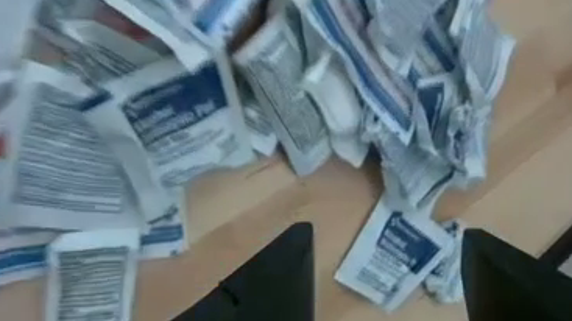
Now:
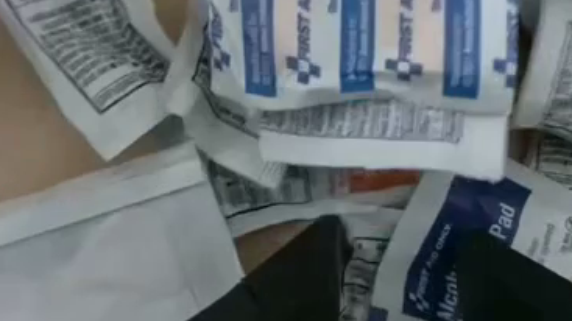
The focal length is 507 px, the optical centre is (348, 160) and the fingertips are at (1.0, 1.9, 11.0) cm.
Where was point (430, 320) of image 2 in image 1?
[130, 122]
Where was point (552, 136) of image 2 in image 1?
[246, 81]
